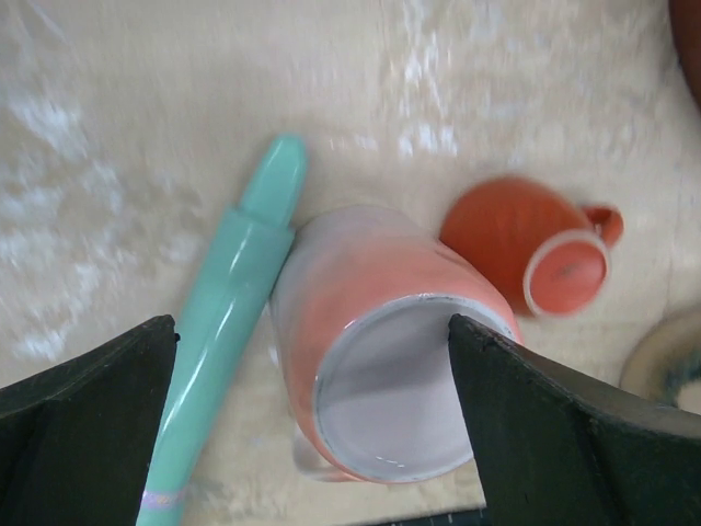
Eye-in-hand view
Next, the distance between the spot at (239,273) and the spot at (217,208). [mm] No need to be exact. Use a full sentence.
A string stretched from the spot at (239,273) to the spot at (217,208) would measure 34 mm.
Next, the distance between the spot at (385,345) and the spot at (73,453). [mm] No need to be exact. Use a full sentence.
A string stretched from the spot at (385,345) to the spot at (73,453) would measure 88 mm.
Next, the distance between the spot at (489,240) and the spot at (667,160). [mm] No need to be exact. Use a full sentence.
A string stretched from the spot at (489,240) to the spot at (667,160) would measure 116 mm.
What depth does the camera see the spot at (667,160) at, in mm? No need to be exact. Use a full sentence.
The distance between the camera and the spot at (667,160) comes out to 252 mm.
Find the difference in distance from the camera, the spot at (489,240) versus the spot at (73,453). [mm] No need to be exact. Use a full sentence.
The spot at (489,240) is farther from the camera than the spot at (73,453) by 129 mm.
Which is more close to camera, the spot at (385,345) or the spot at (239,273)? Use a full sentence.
Looking at the spot at (385,345) and the spot at (239,273), what sits nearer the lens is the spot at (385,345).
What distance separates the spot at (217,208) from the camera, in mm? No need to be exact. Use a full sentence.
The depth of the spot at (217,208) is 209 mm.
